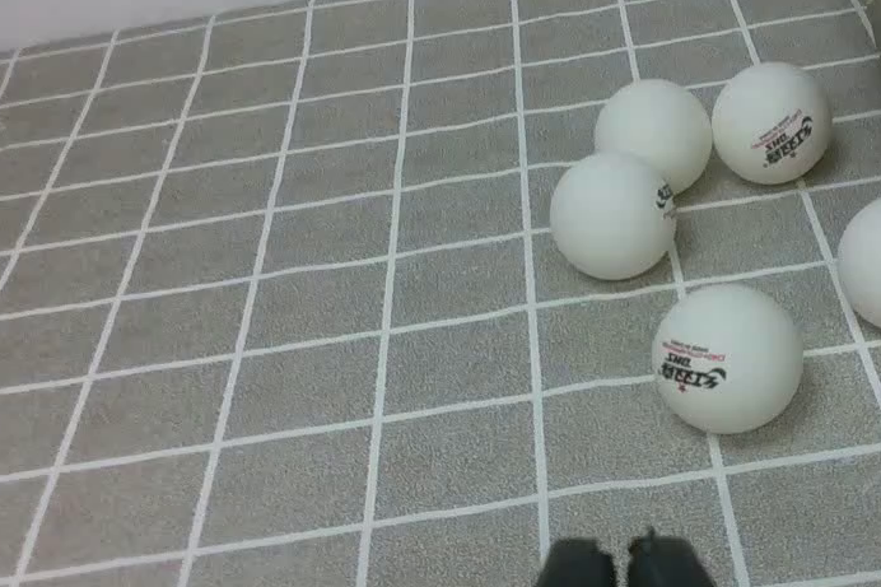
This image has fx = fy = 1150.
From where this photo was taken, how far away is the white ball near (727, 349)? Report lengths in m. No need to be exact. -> Approximately 0.30 meters
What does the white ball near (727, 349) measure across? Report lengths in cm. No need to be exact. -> Approximately 4 centimeters
